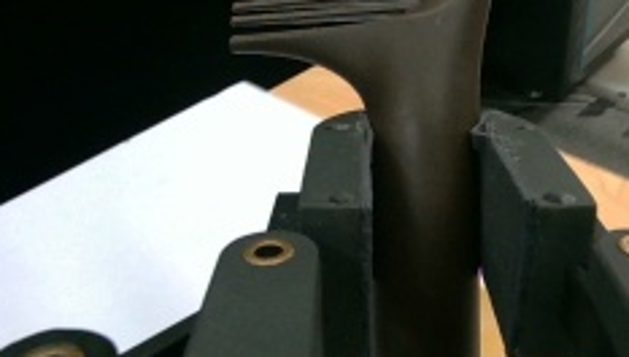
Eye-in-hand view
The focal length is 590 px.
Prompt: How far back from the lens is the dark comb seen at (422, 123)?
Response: 0.089 metres.

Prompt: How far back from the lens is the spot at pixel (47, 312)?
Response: 0.381 metres.

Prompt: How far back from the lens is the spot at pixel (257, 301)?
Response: 0.063 metres.

